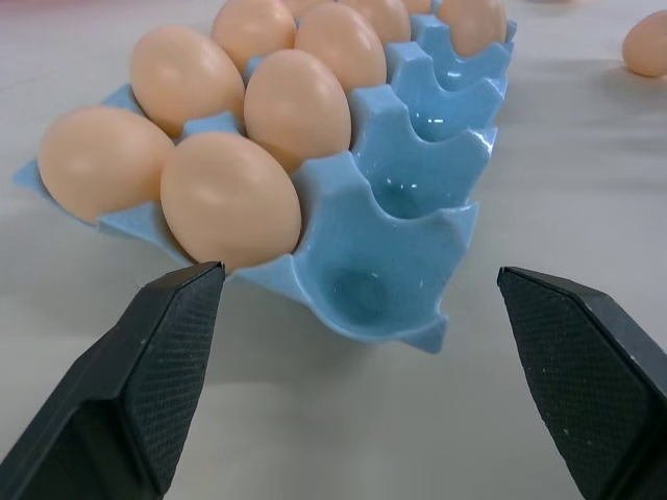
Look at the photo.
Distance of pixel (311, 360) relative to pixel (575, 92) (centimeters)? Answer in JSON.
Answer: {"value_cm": 23.3}
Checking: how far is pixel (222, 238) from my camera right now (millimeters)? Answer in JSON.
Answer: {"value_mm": 104}
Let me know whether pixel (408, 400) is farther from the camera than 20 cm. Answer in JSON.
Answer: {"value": false}
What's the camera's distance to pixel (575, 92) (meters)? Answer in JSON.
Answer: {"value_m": 0.241}
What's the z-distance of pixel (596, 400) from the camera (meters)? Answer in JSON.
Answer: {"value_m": 0.066}
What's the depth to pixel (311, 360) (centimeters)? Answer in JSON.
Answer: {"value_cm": 11.9}
